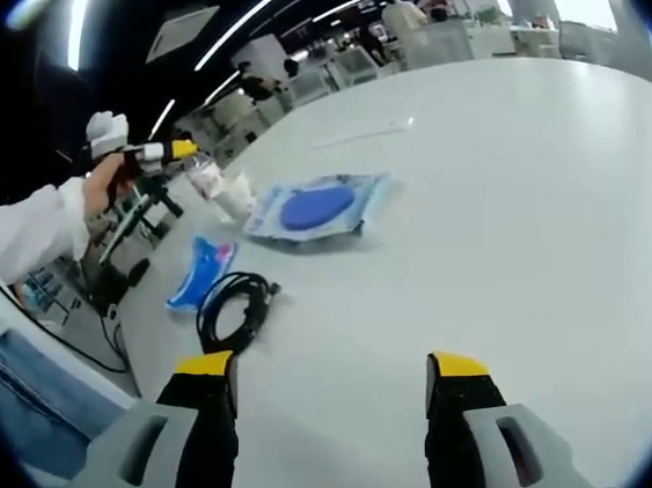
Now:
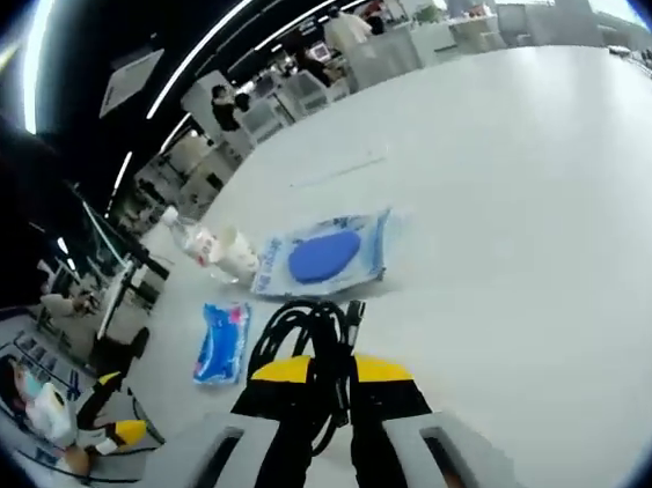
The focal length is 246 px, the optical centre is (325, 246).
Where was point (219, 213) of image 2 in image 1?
[242, 162]
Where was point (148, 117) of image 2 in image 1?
[196, 69]
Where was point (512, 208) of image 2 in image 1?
[520, 193]
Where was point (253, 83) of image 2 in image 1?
[306, 52]
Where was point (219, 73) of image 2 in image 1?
[274, 37]
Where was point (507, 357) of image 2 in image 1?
[473, 352]
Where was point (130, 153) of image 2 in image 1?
[173, 100]
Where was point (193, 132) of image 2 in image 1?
[240, 90]
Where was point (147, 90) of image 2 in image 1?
[198, 43]
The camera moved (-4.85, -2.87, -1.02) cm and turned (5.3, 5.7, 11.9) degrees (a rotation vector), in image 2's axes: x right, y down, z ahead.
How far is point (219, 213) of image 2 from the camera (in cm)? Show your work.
In image 1: (242, 162)
Lens distortion: too large to triangulate
Estimated depth: about 77.5 cm
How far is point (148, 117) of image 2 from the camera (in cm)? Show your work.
In image 1: (196, 69)
Lens distortion: too large to triangulate
Estimated depth: about 364.2 cm
